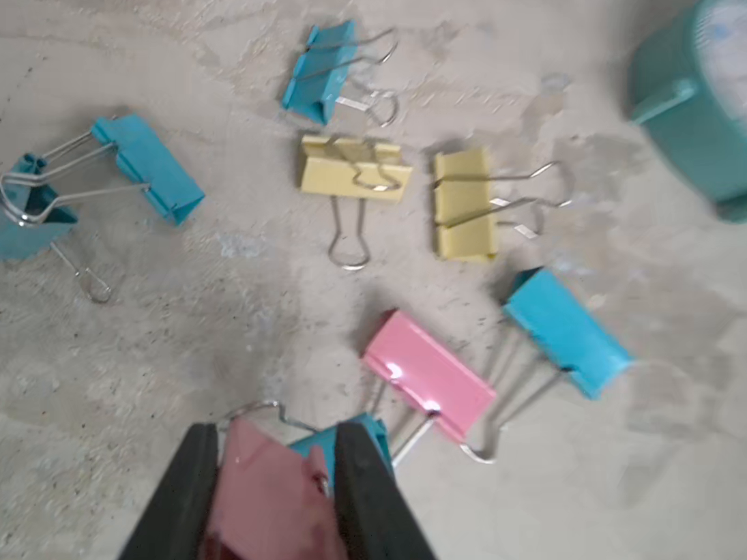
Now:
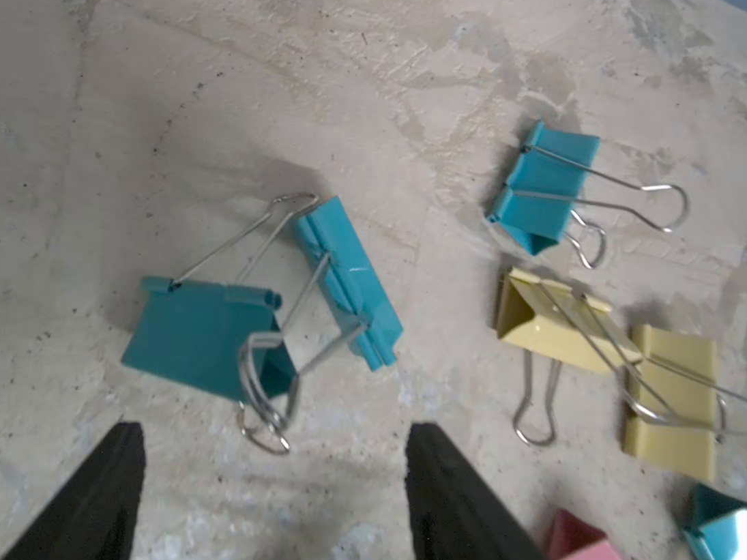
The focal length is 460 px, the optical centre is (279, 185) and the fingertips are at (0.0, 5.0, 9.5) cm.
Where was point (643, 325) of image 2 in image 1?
[437, 156]
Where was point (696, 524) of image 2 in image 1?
[508, 297]
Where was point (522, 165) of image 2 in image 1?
[303, 61]
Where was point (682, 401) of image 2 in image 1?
[467, 200]
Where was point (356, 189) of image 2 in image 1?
[166, 113]
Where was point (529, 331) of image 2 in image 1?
[308, 173]
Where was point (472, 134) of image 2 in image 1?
[262, 51]
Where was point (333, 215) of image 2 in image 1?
[126, 123]
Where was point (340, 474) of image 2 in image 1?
[176, 316]
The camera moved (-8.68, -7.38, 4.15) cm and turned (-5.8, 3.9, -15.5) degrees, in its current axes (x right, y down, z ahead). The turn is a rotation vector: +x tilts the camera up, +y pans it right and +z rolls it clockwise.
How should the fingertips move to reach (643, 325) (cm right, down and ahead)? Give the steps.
Match in image 1: (437, 156)
Lens distortion: small
Corrected for the turn = (437, 156) rotated by (5.8, -3.9, 15.5) degrees = (412, 149)
Parallax in x = 412 − 643 = -231 px
Pixels from centre = 412 − 279 = 133 px
Depth = (focal length × move right − pixels from centre × move ahead) / parallax = (460 × (-8.68) − 133 × 4.15) / (-231) = (-3992.8 − 551.95) / (-231) = -4544.75 / (-231) = 19.7 cm
Right of the camera ≈ 15.7 cm
Down from the camera ≈ 5.7 cm
Offset = (right, down, depth) − fingertips = (15.7, 5.7, 19.7) − (0.0, 5.0, 9.5) = (15.7, 0.7, 10.2) cm
If I closed now, would that point be between the fingertips? no
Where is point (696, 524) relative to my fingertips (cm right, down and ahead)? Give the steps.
Match in image 1: (508, 297)
Lens distortion: small
Corrected for the turn = (508, 297) rotated by (5.8, -3.9, 15.5) degrees = (436, 296)
Parallax in x = 436 − 696 = -260 px
Pixels from centre = 436 − 279 = 157 px
Depth = (focal length × move right − pixels from centre × move ahead) / parallax = (460 × (-8.68) − 157 × 4.15) / (-260) = (-3992.8 − 651.55) / (-260) = -4644.35 / (-260) = 17.9 cm
Right of the camera ≈ 16.3 cm
Down from the camera ≈ 12.5 cm
Offset = (right, down, depth) − fingertips = (16.3, 12.5, 17.9) − (0.0, 5.0, 9.5) = (16.3, 7.5, 8.4) cm
If I closed now, would that point be between the fingertips? no
